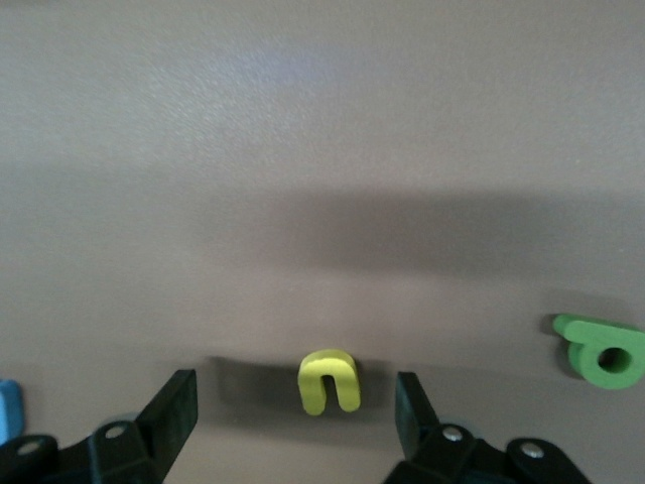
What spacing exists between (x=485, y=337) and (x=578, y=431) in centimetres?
5.6

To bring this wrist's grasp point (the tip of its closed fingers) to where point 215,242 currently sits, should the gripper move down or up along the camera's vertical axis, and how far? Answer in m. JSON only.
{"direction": "up", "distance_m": 0.060}

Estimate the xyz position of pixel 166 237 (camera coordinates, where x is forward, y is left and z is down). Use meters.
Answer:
(0.154, 0.063, -0.002)

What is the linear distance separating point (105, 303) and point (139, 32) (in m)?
0.107

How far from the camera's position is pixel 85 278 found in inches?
6.31

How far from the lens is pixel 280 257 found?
0.499 feet

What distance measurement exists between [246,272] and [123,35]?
98 millimetres

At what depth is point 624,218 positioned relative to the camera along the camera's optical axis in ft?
0.458

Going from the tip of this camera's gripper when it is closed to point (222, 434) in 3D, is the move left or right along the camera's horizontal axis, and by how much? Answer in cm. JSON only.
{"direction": "left", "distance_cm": 3.4}

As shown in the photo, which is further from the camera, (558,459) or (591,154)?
(591,154)

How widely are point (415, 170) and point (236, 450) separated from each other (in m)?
0.141

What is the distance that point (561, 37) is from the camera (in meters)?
0.130

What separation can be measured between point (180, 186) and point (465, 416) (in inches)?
5.78

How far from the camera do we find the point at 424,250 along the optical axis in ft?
0.483

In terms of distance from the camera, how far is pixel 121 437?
10.6cm

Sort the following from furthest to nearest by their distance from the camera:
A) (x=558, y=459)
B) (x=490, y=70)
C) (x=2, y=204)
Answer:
1. (x=2, y=204)
2. (x=490, y=70)
3. (x=558, y=459)

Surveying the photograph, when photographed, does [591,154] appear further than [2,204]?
No

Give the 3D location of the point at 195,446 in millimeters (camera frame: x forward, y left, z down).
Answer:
(172, 58, 90)

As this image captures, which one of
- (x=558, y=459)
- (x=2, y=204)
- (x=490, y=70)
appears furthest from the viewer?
(x=2, y=204)

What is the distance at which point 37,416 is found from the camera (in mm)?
175

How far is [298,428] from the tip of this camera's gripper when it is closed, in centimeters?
1.9

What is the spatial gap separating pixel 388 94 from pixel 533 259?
0.081m

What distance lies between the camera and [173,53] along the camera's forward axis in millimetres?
141

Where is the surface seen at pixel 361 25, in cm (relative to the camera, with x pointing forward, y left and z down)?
(13.4, -1.3, -7.6)

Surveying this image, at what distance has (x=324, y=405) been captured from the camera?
6.11 inches

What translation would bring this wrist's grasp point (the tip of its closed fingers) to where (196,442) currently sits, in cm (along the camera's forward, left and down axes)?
(0.7, 4.6, 2.8)
